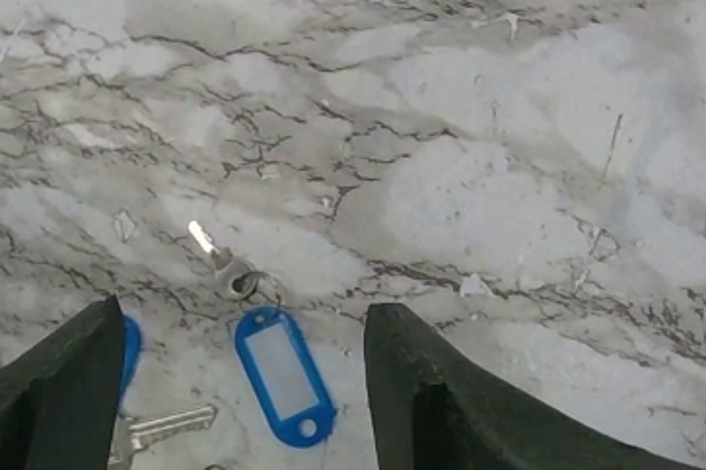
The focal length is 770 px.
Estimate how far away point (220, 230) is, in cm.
26.9
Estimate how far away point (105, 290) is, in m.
0.27
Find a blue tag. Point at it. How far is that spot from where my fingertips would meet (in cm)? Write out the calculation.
Where the fingertips would meet: at (242, 315), depth: about 14.9 cm
Blue tag: at (271, 348), depth: about 25.8 cm
Ahead = object depth - fingertip depth = 25.8 - 14.9 = 10.9 cm
Right of the fingertips: about 0.5 cm
Down from the fingertips: about 2.5 cm
Distance = sqrt(ahead^2 + right^2 + down^2) = sqrt(10.9^2 + 0.5^2 + 2.5^2) = 11.2 cm
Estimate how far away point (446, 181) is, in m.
0.26
